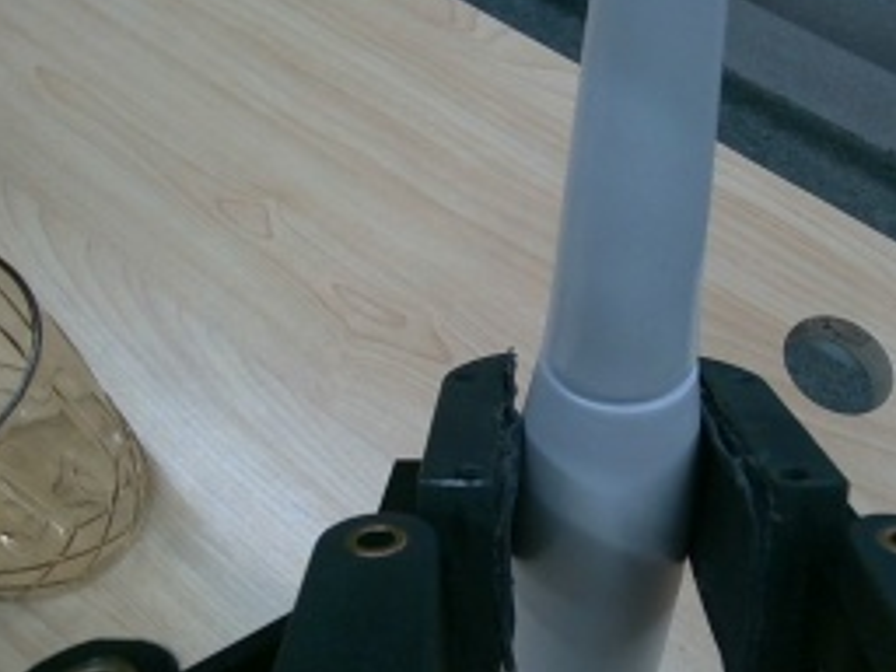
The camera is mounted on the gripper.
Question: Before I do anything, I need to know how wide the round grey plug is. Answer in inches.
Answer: 1.9

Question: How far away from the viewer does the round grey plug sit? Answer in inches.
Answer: 13.3

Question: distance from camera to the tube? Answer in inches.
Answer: 3.0

